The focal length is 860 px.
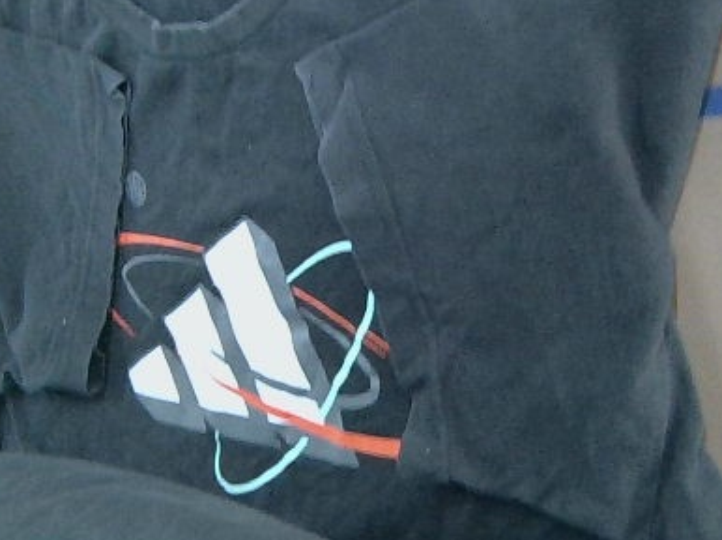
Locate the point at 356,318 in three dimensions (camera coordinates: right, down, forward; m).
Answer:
(-0.002, 0.022, 0.386)

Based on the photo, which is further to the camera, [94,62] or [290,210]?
[94,62]

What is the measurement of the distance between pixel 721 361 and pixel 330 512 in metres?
0.204

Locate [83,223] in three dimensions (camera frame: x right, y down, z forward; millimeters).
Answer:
(-156, -26, 503)

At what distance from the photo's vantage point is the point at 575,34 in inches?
11.61

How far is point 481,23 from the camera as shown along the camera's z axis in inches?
12.45

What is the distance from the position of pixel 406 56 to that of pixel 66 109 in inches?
9.36

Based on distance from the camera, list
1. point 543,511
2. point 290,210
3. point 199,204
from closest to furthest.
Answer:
1. point 543,511
2. point 290,210
3. point 199,204

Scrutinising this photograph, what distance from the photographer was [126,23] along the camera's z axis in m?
0.451

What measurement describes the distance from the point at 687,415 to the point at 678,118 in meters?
0.102

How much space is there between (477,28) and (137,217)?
231 millimetres

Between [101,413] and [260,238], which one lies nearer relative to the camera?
[260,238]

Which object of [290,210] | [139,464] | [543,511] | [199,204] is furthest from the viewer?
[139,464]

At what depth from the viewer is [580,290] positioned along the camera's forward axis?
306mm

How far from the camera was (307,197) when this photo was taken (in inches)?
15.49

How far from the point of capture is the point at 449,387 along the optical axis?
0.357m

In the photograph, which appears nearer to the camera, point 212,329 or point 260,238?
point 260,238

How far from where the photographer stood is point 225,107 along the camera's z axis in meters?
0.417

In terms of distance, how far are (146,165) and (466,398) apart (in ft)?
0.709

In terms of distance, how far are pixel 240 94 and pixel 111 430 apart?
0.745 ft

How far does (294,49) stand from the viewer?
14.99 inches

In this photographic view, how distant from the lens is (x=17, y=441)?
1.925 ft

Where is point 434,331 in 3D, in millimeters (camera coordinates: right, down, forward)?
(31, 26, 358)
